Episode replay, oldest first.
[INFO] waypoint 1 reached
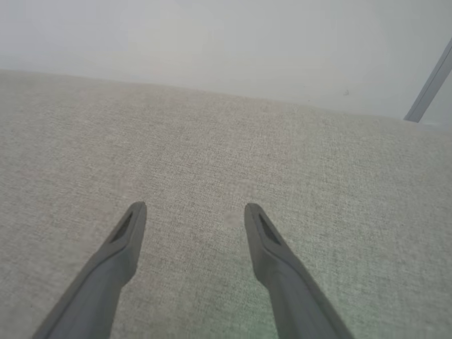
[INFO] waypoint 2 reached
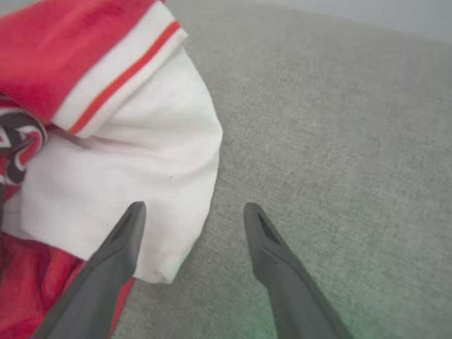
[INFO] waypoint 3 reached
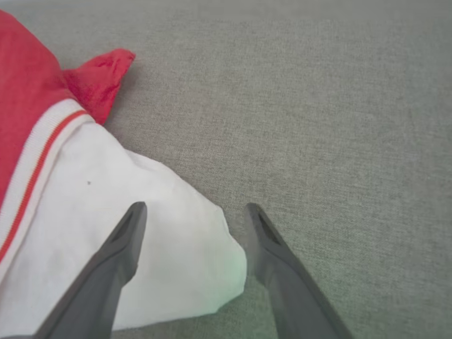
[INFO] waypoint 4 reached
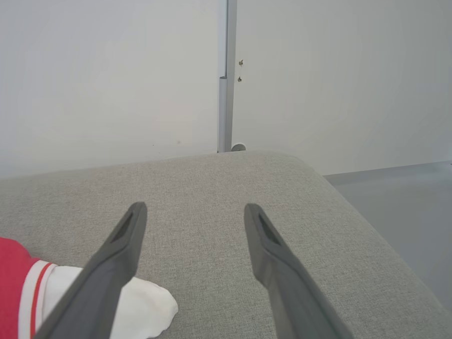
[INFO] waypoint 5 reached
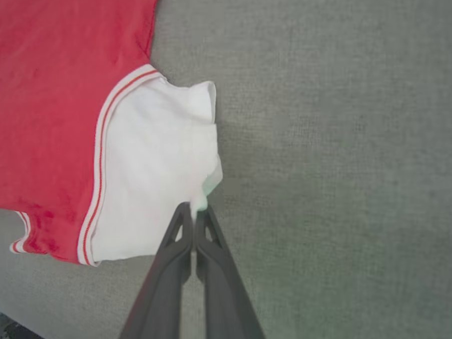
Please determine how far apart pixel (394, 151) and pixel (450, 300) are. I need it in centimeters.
Approx. 8.5 cm.
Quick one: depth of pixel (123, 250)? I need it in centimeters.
Approx. 16.8 cm.
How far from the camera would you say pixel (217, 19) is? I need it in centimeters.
Approx. 20.3 cm.
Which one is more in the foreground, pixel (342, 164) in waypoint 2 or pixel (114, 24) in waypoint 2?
Pixel (114, 24) in waypoint 2.
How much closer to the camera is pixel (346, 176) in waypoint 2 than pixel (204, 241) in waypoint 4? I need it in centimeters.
15.9 cm.
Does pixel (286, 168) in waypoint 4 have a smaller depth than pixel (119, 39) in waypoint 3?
Nope.
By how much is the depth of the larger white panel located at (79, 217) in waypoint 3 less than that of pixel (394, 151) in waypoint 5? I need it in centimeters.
4.9 cm.
